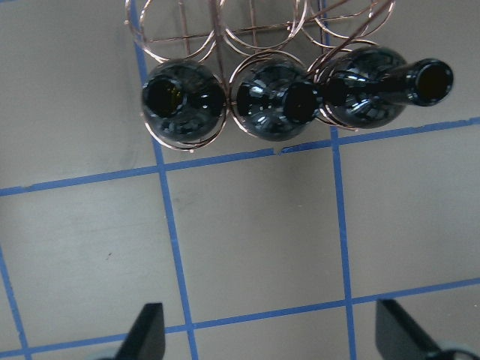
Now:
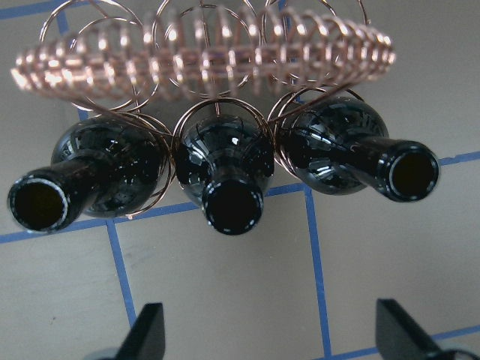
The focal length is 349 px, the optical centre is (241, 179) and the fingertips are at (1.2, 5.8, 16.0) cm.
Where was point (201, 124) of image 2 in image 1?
[256, 68]
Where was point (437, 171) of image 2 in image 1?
[452, 78]
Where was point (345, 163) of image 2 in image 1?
[378, 92]
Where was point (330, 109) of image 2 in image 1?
[363, 54]
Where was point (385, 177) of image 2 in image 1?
[412, 86]
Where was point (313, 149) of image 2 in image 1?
[351, 87]
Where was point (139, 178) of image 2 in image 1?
[210, 109]
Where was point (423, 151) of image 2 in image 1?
[440, 64]
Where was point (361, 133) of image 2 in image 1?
[389, 68]
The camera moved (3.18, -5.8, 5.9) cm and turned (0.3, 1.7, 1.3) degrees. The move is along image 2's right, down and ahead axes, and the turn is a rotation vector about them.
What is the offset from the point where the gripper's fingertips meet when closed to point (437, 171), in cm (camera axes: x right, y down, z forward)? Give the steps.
In image 1: (452, 78)
Lens distortion: small
Corrected for the turn = (452, 78) rotated by (-0.3, -1.7, -1.3) degrees = (436, 77)
Disparity in y = 77 - 171 = -94 px
Pixels from centre = 77 - 179 = -102 px
Depth = (focal length * move down - pixels from centre * move ahead) / disparity = (349 * (-5.8) - (-102) * 5.9) / (-94) = (-2024.2 - (-601.8)) / (-94) = -1422.4 / (-94) = 15.1 cm
Right of the camera = (x - centre x) * depth / focal length = (437 - 241) * 15.1 / 349 = 8.5 cm
Down from the camera = (y - centre y) * depth / focal length = (171 - 179) * 15.1 / 349 = -0.3 cm
From the fingertips = (right, down, depth) - fingertips = (8.5, -0.3, 15.1) - (1.2, 5.8, 16.0) = (7.3, -6.1, -0.9) cm
Would closing now pinch that exact spot? no
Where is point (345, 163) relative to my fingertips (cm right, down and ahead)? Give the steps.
In image 1: (378, 92)
Lens distortion: small
Corrected for the turn = (378, 92) rotated by (-0.3, -1.7, -1.3) degrees = (364, 92)
Disparity in y = 92 - 163 = -71 px
Pixels from centre = 92 - 179 = -87 px
Depth = (focal length * move down - pixels from centre * move ahead) / disparity = (349 * (-5.8) - (-87) * 5.9) / (-71) = (-2024.2 - (-513.3)) / (-71) = -1510.9 / (-71) = 21.3 cm
Right of the camera = (x - centre x) * depth / focal length = (345 - 241) * 21.3 / 349 = 6.3 cm
Down from the camera = (y - centre y) * depth / focal length = (163 - 179) * 21.3 / 349 = -1.0 cm
From the fingertips = (right, down, depth) - fingertips = (6.3, -1.0, 21.3) - (1.2, 5.8, 16.0) = (5.1, -6.8, 5.3) cm
Would closing now pinch that exact spot? no
